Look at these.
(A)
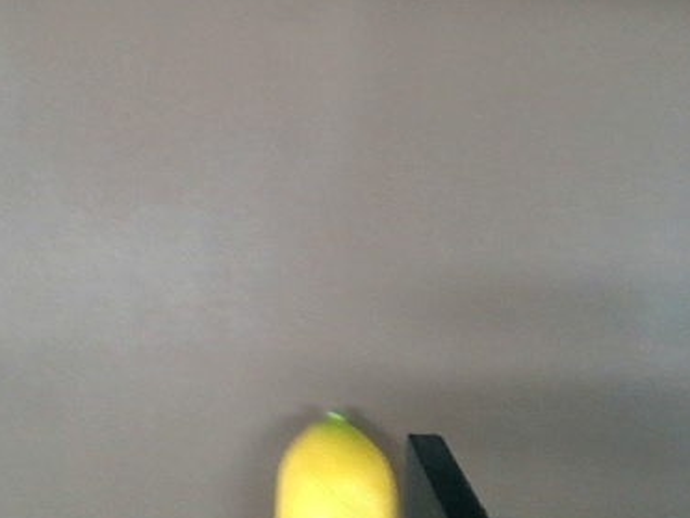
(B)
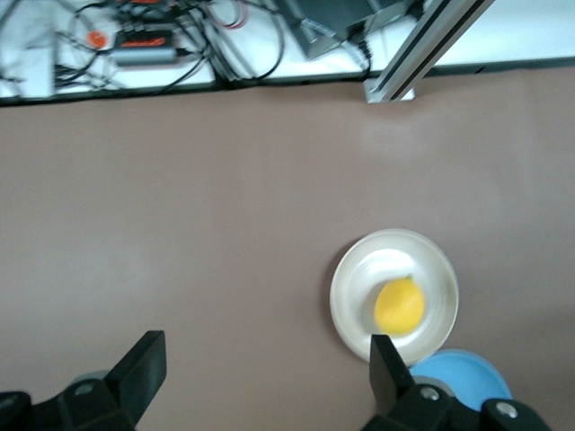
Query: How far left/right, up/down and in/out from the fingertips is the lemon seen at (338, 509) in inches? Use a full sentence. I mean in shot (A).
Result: The fingertips will meet the lemon seen at (338, 509) after a gripper-frame move of 2.4 inches right, 4.5 inches down and 7.5 inches forward.
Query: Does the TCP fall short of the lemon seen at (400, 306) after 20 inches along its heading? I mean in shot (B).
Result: No
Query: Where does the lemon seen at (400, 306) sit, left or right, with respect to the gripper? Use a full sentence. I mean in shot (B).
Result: Measured against the claw, the lemon seen at (400, 306) lies right.
